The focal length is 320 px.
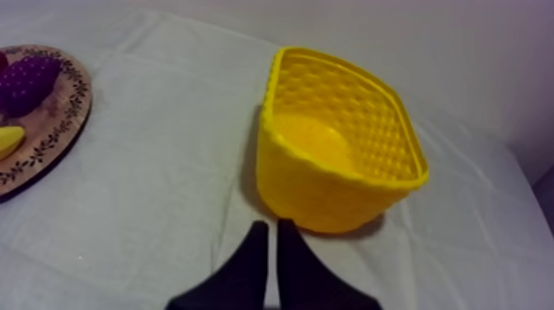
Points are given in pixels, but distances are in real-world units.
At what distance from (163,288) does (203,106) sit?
9.91 inches

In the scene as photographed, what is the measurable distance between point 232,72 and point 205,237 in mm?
297

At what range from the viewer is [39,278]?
197mm

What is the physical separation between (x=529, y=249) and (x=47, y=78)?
824mm

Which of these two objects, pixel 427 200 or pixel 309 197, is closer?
pixel 309 197

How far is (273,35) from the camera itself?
24.30 inches

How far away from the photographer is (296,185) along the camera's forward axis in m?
0.28

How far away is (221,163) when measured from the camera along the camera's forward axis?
1.184 feet

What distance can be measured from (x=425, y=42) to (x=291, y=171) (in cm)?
51.4

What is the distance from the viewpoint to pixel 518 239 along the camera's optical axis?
46.9 cm

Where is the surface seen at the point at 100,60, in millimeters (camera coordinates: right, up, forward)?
(-281, 145, 410)

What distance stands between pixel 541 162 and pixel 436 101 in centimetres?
51.1

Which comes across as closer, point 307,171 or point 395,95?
point 307,171

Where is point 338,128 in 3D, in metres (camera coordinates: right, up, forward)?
(0.077, 0.042, 0.472)

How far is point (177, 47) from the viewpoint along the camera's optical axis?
49.8cm

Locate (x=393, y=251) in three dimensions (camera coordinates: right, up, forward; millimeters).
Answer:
(128, -114, 357)

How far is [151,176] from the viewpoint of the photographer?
1.030ft

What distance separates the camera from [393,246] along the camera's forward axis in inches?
14.24

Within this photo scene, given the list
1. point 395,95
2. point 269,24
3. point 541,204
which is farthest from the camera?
point 541,204

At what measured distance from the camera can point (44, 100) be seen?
0.32m

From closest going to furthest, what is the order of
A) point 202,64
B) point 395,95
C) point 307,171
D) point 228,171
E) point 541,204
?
point 307,171 < point 228,171 < point 395,95 < point 202,64 < point 541,204

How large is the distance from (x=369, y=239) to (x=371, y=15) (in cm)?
44.7

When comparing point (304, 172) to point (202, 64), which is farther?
point (202, 64)
